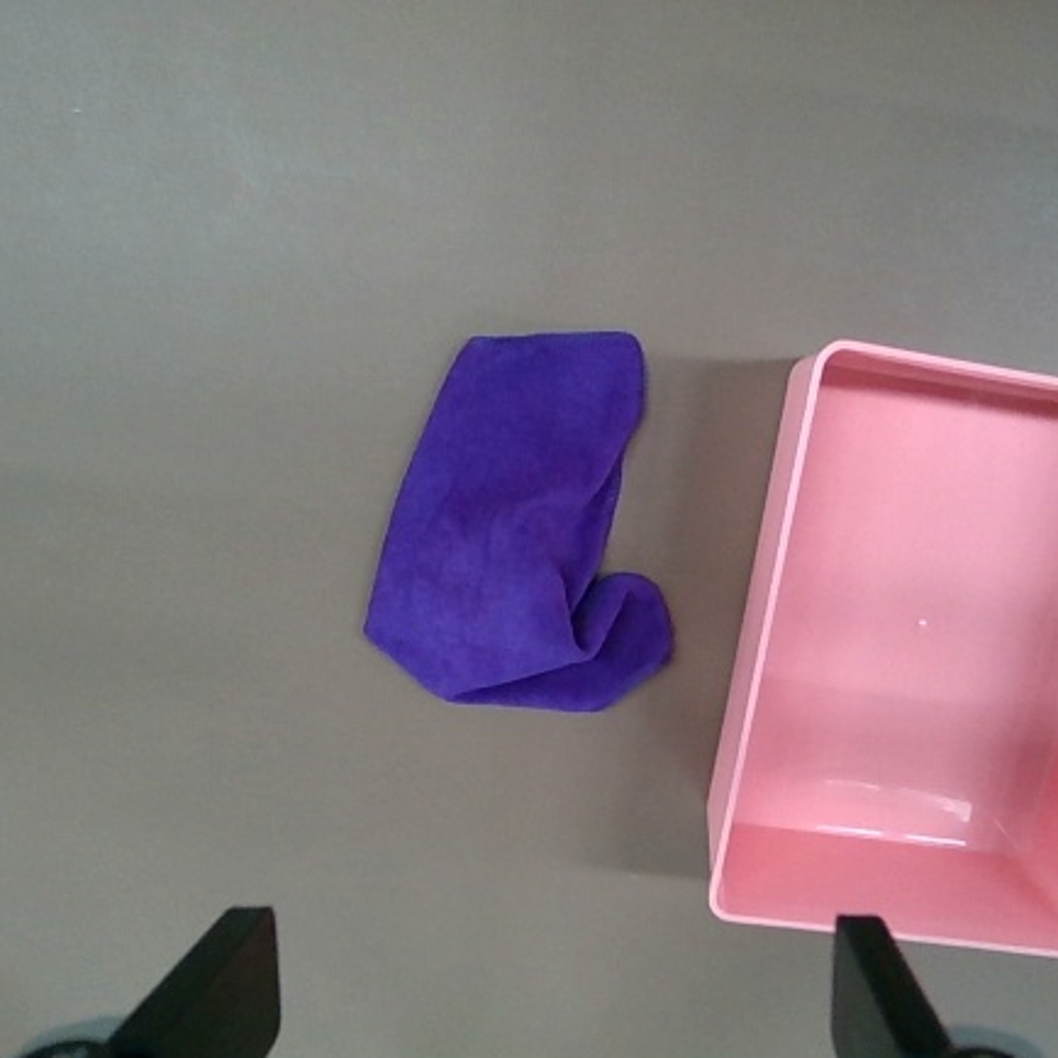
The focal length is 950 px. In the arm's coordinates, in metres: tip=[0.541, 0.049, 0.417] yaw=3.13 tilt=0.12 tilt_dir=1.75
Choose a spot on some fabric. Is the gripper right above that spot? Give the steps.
Fabric: pixel (488, 608)
Where the gripper would land: (587, 530)
Offset right in the picture ≈ -0.059 m
Offset up in the picture ≈ -0.043 m
Picture right, in the arm's axes = (cos(yaw), sin(yaw)) = (cos(3.13), sin(3.13)) = (-1.000, 0.012)
Picture up, in the arm's axes = (-sin(yaw), cos(yaw)) = (-0.012, -1.000)
Move = offset right × picture right + offset up × picture up = -0.059 × (-1.000, 0.012) + (-0.043) × (-0.012, -1.000) = (0.060, 0.042) m
New position = tip + move = (0.541, 0.049) + (0.060, 0.042) = (0.601, 0.091) m
Length of the move = √(0.060² + 0.042²) = 0.073 m
Lined up (within 0.02 m)? 0.073 ≥ 0.02, so no
